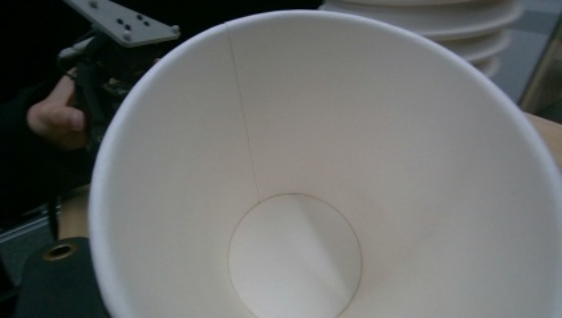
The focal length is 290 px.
The distance from the camera to point (84, 232) minus the distance to point (119, 94) comes out to 6.9 cm.
The distance from the camera to point (536, 15) minus the distance to point (102, 125) comes out to 98.3 cm.
The depth of point (86, 85) is 23.2 cm.
The camera's distance to point (138, 35) comes out to 23.6 cm.
